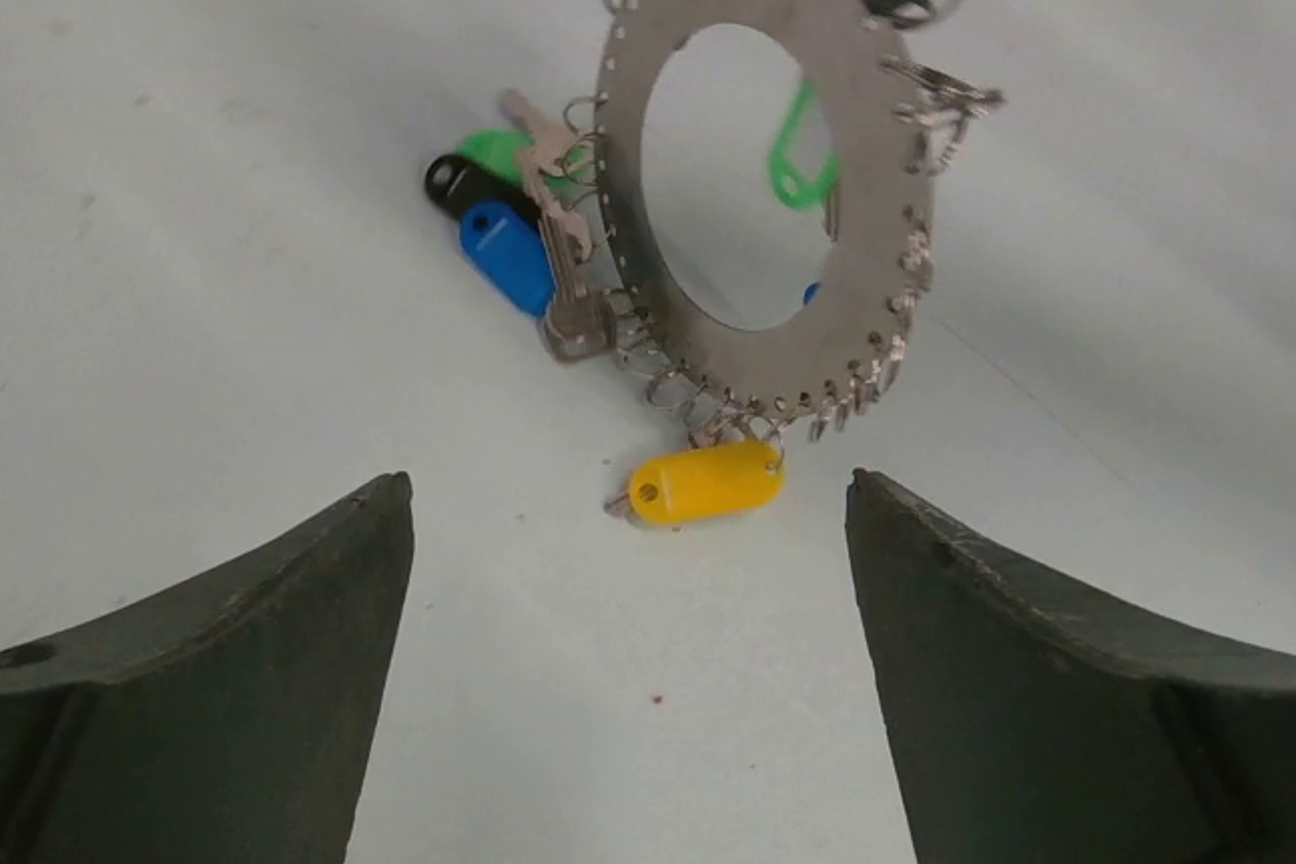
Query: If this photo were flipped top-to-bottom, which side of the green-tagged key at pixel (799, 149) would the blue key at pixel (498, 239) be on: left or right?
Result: Left.
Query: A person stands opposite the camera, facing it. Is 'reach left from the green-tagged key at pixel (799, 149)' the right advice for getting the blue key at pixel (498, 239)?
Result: No.
